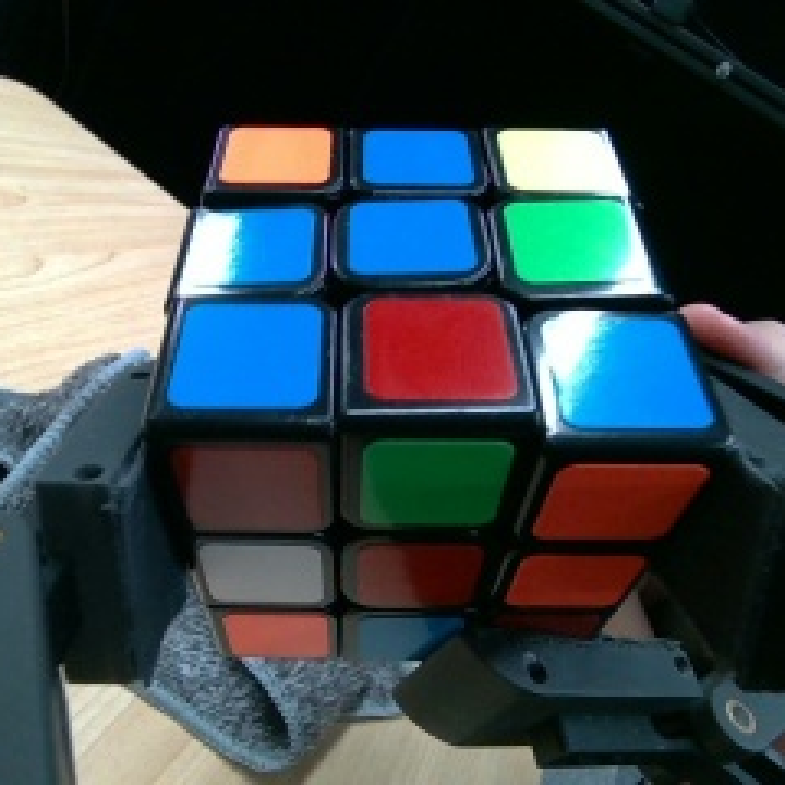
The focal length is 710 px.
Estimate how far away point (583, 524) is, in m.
0.080
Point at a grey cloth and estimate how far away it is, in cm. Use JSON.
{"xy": [256, 708], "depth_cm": 22.8}
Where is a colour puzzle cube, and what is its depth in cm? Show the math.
Location: (436, 430)
Opposite edges: (152, 391), (711, 396)
Apparent size = sqrt((711 - 152)^2 + (396 - 391)^2) = 559 px
Physical size: about 5.9 cm
Depth = focal length * physical size / apparent size = 710 * 5.9 / 559 = 7.5 cm
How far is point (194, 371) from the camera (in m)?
0.078
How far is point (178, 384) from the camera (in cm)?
7.7
